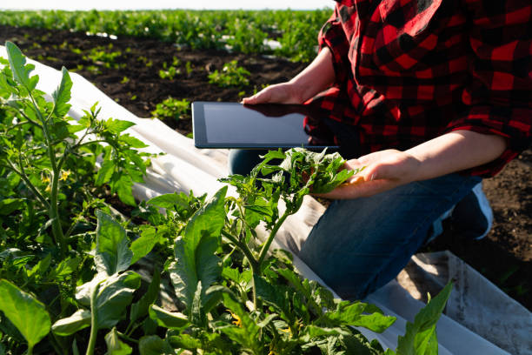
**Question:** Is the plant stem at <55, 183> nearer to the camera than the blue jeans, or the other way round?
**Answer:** The plant stem

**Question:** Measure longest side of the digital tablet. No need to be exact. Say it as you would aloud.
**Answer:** Twenty-four centimetres

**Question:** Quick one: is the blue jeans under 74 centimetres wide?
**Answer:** Yes

